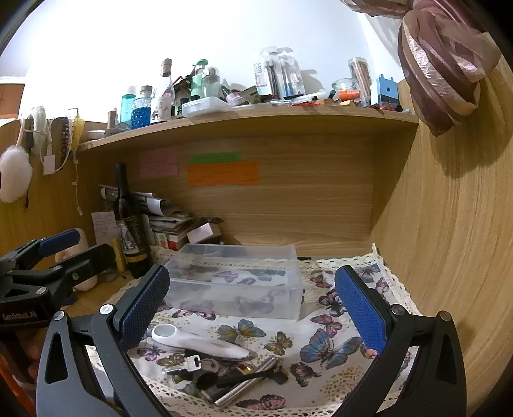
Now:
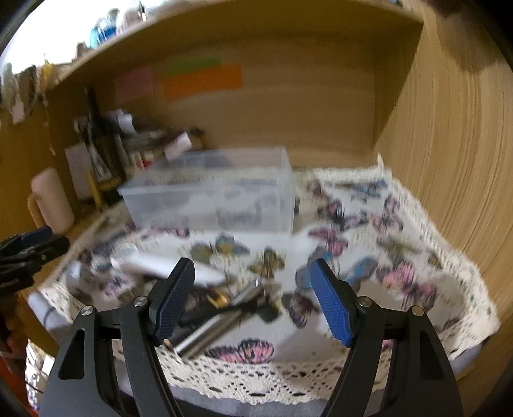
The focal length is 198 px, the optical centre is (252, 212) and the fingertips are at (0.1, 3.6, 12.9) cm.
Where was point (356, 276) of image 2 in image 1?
[344, 352]
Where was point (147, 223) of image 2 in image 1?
[176, 303]
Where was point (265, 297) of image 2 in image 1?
[279, 367]
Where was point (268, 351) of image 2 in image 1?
[281, 402]
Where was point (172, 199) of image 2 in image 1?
[197, 285]
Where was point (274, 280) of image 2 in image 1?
[284, 355]
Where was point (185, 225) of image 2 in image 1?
[211, 309]
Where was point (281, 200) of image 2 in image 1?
[290, 292]
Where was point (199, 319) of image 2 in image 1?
[232, 383]
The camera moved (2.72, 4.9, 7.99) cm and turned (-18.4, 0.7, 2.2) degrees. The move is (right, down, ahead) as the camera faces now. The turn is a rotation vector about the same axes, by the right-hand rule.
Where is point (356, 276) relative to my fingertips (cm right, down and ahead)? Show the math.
In image 1: (344, 352)
Lens distortion: too large to triangulate
Depth ≈ 16.8 cm
Right of the camera ≈ 10.2 cm
Down from the camera ≈ 6.3 cm
From the fingertips = (right, down, depth) - fingertips = (10.2, 6.3, 16.8) - (0.1, 3.6, 12.9) = (10.1, 2.7, 3.9) cm
Between the fingers? no
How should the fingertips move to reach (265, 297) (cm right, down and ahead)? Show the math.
In image 1: (279, 367)
Lens distortion: too large to triangulate
Depth ≈ 18.6 cm
Right of the camera ≈ 1.3 cm
Down from the camera ≈ 8.5 cm
From the fingertips = (right, down, depth) - fingertips = (1.3, 8.5, 18.6) - (0.1, 3.6, 12.9) = (1.2, 4.9, 5.7) cm
Between the fingers? no
